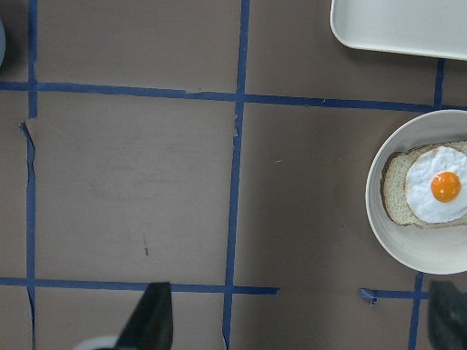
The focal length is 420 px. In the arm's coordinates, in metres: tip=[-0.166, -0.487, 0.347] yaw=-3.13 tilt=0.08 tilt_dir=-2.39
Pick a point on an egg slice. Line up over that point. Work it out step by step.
Egg slice: at (444, 180)
Spot straight below the gripper: (258, 172)
Error right in the picture: about 0.215 m
Error up in the picture: about -0.010 m
Picture right, in the arm's axes = (cos(yaw), sin(yaw)) = (cos(-3.13), sin(-3.13)) = (-1.000, -0.012)
Picture up, in the arm's axes = (-sin(yaw), cos(yaw)) = (0.012, -1.000)
Move = error right * picture right + error up * picture up = 0.215 * (-1.000, -0.012) + (-0.010) * (0.012, -1.000) = (-0.215, 0.007) m
New position = tip + move = (-0.166, -0.487) + (-0.215, 0.007) = (-0.381, -0.480) m
Length of the move = sqrt((-0.215)^2 + 0.007^2) = 0.215 m
Lined up before moving (within 0.02 m)? 0.215 >= 0.02, so no
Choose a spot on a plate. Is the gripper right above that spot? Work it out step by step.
Plate: at (452, 249)
Spot straight below the gripper: (258, 172)
Error right in the picture: about 0.240 m
Error up in the picture: about -0.103 m
Picture right, in the arm's axes = (cos(yaw), sin(yaw)) = (cos(-3.13), sin(-3.13)) = (-1.000, -0.012)
Picture up, in the arm's axes = (-sin(yaw), cos(yaw)) = (0.012, -1.000)
Move = error right * picture right + error up * picture up = 0.240 * (-1.000, -0.012) + (-0.103) * (0.012, -1.000) = (-0.241, 0.100) m
New position = tip + move = (-0.166, -0.487) + (-0.241, 0.100) = (-0.407, -0.387) m
Length of the move = sqrt((-0.241)^2 + 0.100^2) = 0.261 m
Lined up (within 0.02 m)? 0.261 >= 0.02, so no
